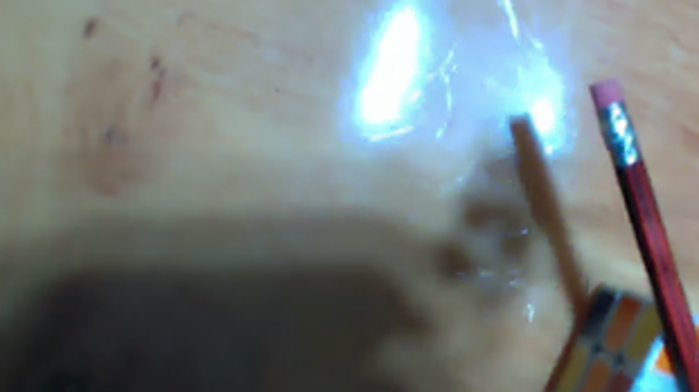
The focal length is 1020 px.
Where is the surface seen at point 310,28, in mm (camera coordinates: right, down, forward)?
(-11, -47, 292)

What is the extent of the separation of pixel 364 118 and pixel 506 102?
0.136 ft

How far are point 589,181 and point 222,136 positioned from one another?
4.21 inches

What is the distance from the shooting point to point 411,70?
0.964ft

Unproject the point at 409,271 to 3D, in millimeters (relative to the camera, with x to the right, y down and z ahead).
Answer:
(17, 22, 295)

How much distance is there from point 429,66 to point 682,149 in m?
0.08

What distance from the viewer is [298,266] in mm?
294

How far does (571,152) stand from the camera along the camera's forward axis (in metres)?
0.30

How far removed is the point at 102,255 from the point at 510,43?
0.427 ft

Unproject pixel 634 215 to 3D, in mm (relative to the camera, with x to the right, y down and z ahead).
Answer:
(67, 4, 237)

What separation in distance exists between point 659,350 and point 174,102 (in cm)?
14.7

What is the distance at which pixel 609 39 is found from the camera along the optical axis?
0.30 meters

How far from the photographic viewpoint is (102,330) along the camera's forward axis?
29.1 centimetres

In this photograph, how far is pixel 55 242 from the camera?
0.29 metres

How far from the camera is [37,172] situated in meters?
0.29

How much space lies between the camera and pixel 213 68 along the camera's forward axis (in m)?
0.29

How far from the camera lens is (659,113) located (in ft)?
0.98

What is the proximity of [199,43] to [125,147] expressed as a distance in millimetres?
35
